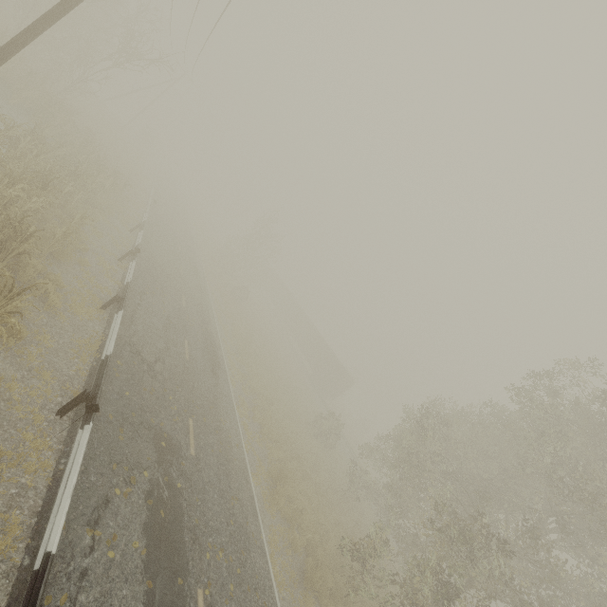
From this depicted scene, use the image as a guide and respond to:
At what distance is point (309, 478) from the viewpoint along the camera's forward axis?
1784 cm

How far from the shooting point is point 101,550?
5785 millimetres

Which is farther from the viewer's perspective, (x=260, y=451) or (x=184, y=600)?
(x=260, y=451)

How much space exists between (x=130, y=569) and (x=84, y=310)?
24.5 ft

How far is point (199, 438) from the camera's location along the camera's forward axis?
10.8 metres

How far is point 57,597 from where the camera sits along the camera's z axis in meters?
4.83

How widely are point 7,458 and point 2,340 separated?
2.89 meters

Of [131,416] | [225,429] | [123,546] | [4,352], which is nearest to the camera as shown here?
[123,546]

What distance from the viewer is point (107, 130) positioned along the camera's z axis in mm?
33562

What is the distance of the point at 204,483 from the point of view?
9.49 meters

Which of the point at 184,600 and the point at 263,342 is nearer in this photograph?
the point at 184,600

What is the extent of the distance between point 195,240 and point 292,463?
94.6 ft

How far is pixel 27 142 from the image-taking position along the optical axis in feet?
40.6

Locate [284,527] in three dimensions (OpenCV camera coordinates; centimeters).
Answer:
(-79, 916, 1240)

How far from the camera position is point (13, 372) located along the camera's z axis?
678cm

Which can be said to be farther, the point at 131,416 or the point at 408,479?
the point at 408,479

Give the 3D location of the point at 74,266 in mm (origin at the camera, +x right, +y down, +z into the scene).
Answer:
(-8667, -1418, 11484)

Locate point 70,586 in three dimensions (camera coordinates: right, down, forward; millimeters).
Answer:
(-3872, 4708, 5047)

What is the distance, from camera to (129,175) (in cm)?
2906

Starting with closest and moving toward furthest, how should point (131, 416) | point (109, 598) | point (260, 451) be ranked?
point (109, 598), point (131, 416), point (260, 451)

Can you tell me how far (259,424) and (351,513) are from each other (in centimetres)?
1015
